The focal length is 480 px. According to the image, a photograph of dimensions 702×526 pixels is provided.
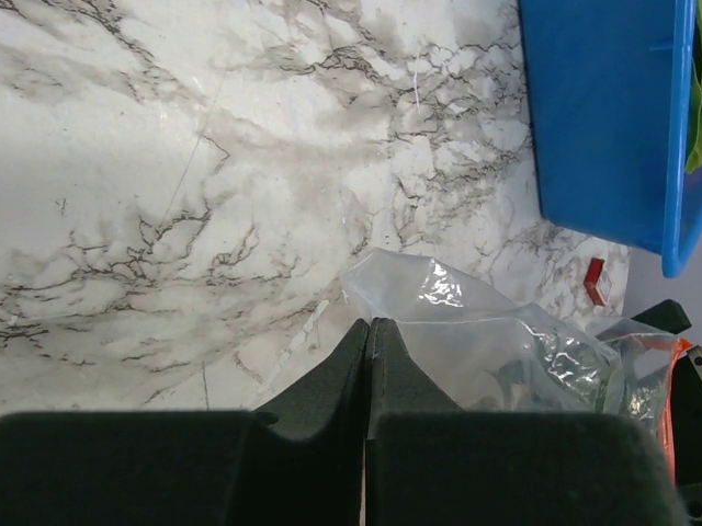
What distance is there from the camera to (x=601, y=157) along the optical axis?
371 mm

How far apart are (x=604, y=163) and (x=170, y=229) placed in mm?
334

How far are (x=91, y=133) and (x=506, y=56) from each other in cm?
30.7

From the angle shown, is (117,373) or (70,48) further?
(117,373)

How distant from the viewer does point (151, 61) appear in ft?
0.628

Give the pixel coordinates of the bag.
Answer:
[474,340]

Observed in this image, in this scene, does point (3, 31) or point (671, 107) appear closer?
point (3, 31)

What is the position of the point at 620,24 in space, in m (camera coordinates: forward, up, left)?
(0.309, 0.164, -0.185)

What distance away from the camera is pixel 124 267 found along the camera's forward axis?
0.197 metres

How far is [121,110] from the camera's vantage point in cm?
18.7

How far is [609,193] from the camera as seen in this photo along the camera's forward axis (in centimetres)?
38.2

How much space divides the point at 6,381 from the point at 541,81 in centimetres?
39.8

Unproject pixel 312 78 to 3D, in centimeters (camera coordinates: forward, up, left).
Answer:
(24.4, 9.3, 1.9)

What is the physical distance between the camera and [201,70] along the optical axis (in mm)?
205

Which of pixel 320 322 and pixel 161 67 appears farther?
pixel 320 322

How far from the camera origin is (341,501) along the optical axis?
0.213 ft

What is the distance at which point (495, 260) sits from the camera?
408mm
